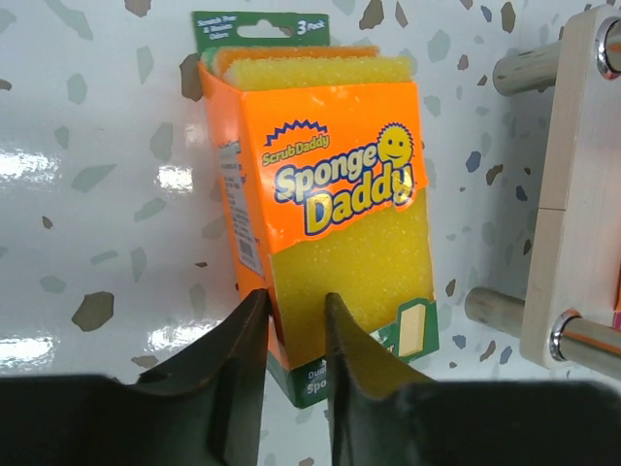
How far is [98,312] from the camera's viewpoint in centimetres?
16.5

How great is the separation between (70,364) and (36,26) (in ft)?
0.450

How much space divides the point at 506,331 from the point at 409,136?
0.547ft

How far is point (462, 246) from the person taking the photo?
25.9 centimetres

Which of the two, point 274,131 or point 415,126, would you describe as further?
point 415,126

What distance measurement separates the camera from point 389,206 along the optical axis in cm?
14.4

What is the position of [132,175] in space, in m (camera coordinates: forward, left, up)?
(0.164, 0.080, 0.027)

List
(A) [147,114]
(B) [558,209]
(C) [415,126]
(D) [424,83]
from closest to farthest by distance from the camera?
(C) [415,126] < (A) [147,114] < (B) [558,209] < (D) [424,83]

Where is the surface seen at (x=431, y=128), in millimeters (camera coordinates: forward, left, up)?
(234, -71, 67)

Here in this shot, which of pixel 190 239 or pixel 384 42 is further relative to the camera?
pixel 384 42

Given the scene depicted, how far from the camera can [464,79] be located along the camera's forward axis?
0.792ft

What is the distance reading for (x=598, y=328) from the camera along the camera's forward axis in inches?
7.79

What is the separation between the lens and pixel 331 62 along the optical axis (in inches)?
5.14

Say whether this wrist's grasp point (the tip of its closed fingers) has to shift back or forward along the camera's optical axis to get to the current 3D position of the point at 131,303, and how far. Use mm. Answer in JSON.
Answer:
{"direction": "forward", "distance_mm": 22}

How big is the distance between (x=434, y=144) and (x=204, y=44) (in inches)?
5.68

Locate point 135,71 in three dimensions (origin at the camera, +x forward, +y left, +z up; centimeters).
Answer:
(15.9, 7.7, 7.0)

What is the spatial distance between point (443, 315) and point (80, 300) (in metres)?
0.215

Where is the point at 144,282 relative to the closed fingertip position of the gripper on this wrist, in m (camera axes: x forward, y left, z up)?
(0.023, 0.071, 0.003)

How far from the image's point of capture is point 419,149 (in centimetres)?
14.6

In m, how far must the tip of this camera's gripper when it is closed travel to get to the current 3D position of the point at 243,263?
0.034

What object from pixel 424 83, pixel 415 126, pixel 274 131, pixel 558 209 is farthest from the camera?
pixel 424 83

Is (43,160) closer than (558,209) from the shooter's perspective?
Yes

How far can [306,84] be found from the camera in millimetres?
126

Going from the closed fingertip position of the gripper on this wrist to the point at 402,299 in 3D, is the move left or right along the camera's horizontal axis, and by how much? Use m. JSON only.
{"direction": "right", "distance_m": 0.043}

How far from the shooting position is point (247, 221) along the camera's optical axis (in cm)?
14.3

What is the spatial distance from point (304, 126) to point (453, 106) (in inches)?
6.07

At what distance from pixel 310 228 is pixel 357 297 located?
0.034 meters
